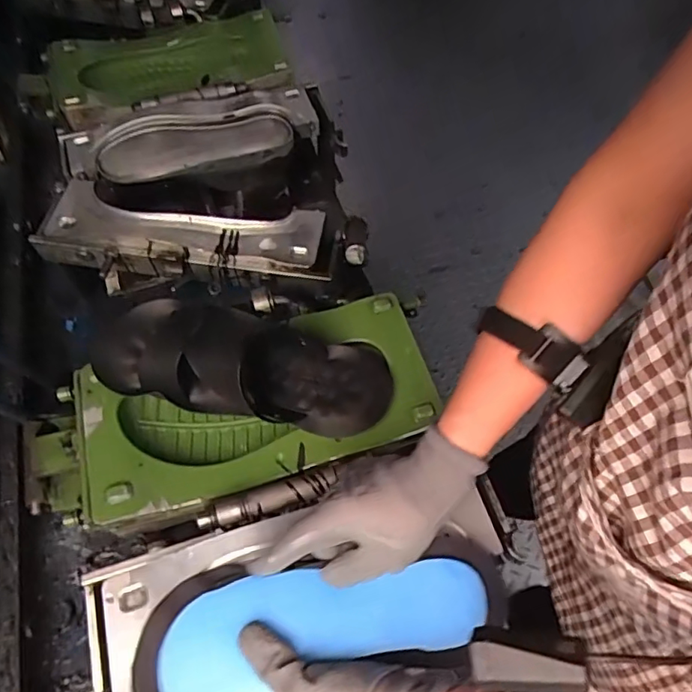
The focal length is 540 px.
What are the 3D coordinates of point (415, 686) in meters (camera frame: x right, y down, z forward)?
(0.050, 0.242, 0.376)

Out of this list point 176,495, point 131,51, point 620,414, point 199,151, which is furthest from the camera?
point 131,51

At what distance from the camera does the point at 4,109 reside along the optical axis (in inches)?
60.45

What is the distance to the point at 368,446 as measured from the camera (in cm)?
52.9

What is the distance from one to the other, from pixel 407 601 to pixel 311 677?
97mm

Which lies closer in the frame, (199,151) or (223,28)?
(199,151)

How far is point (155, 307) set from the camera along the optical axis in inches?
23.00

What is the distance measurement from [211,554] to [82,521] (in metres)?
0.13

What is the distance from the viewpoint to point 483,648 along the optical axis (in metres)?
0.33

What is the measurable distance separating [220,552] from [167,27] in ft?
2.97

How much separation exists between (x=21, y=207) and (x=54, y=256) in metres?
1.18

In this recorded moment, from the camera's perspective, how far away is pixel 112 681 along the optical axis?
43.6cm

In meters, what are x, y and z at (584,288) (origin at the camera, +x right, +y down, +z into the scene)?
(0.166, -0.040, 0.374)

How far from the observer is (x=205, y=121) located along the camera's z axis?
2.608ft

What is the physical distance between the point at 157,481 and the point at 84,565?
0.21 m

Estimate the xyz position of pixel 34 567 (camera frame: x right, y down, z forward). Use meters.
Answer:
(-0.357, 0.255, 0.626)

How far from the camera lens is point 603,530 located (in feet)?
1.21

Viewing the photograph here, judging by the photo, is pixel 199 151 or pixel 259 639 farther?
pixel 199 151

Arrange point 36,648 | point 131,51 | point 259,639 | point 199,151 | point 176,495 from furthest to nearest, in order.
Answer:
point 131,51 > point 199,151 > point 36,648 > point 176,495 > point 259,639

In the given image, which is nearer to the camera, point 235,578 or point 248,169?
point 235,578

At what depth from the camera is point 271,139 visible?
779 mm

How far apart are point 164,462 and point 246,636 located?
188 mm

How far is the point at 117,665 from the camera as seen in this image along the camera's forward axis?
1.451 ft
